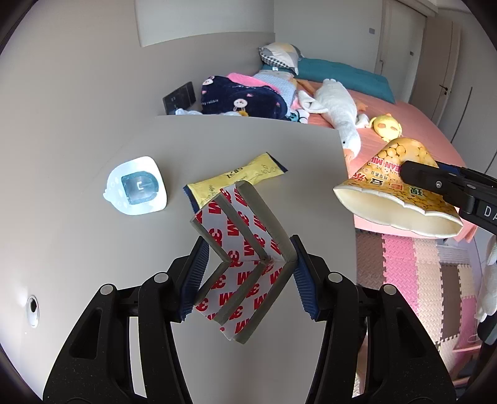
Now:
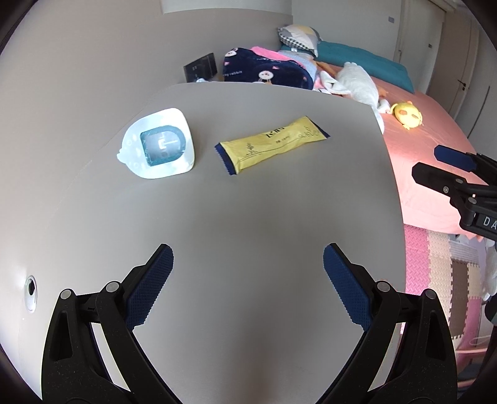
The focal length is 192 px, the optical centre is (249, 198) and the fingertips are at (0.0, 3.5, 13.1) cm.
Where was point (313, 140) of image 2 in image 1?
[270, 177]
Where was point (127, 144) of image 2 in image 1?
[111, 185]
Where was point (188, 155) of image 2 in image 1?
[161, 196]
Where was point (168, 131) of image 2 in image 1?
[143, 176]
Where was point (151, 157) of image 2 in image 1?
[131, 197]
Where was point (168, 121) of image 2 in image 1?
[143, 168]
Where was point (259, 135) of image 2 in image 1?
[221, 176]
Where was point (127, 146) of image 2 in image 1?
[111, 187]
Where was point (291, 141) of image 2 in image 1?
[249, 180]
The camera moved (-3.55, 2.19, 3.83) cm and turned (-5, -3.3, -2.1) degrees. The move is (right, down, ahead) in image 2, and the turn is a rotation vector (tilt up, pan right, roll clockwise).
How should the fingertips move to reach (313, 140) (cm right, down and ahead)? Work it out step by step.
Same point in image 1: (270, 177)
Lens distortion: too large to triangulate
Depth by eye ≈ 23.4 cm
Right of the camera ≈ 8.3 cm
Down from the camera ≈ -7.5 cm
Offset = (right, down, depth) - fingertips = (8.3, -7.5, 23.4) - (0.0, 3.5, 13.1) = (8.3, -11.0, 10.3) cm
Between the fingers? no
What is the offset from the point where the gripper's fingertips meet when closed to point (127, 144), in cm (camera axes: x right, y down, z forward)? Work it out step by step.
Same point in image 1: (111, 185)
Lens distortion: too large to triangulate
Depth by eye ≈ 19.7 cm
Right of the camera ≈ -15.2 cm
Down from the camera ≈ -6.7 cm
Offset = (right, down, depth) - fingertips = (-15.2, -6.7, 19.7) - (0.0, 3.5, 13.1) = (-15.2, -10.2, 6.6) cm
Between the fingers? no
